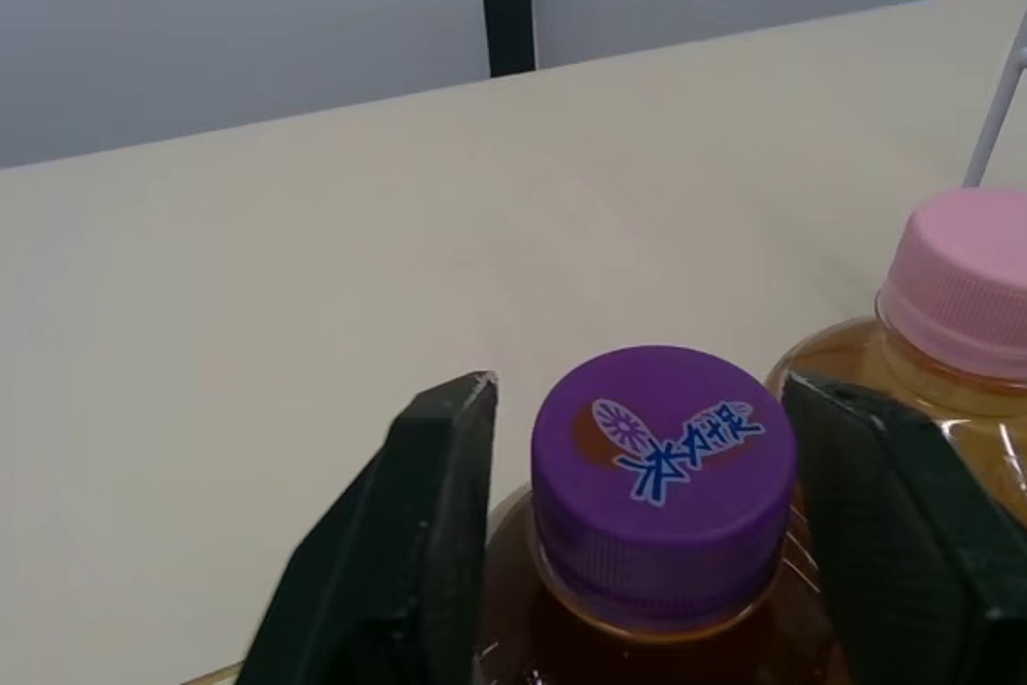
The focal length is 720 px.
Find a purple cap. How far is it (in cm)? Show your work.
Position in the image: (664, 451)
Edges: (664, 347), (664, 629)
Apparent size = 629 − 347 = 282 px
Actual size ≈ 3.1 cm
Depth = focal length × actual size ÷ apparent size = 720 × 3.1 ÷ 282 = 7.9 cm
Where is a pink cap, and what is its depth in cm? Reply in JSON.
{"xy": [1004, 284], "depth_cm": 9.3}
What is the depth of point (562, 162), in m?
0.444
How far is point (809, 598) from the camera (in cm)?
9.0
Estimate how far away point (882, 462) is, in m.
0.069
